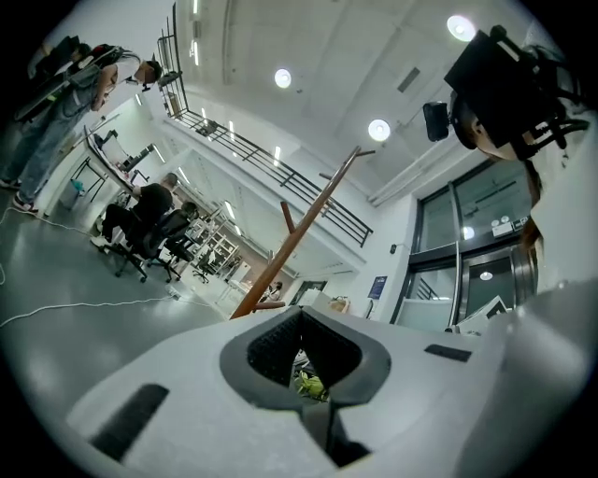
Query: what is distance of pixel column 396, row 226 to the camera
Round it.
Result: Around 2.92 metres
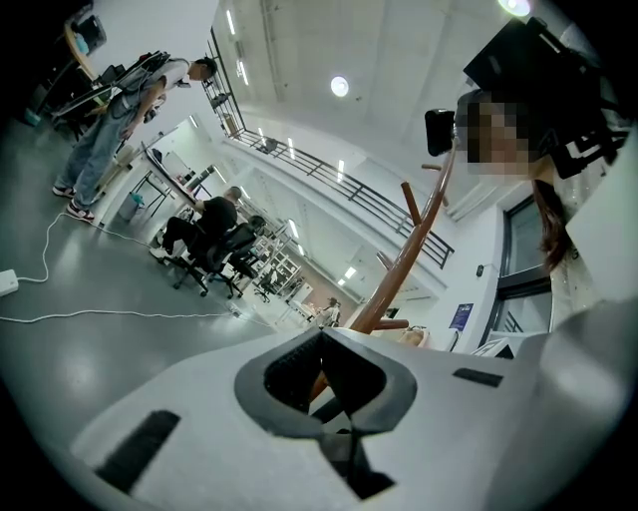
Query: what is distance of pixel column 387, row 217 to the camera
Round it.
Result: Around 3.24 metres
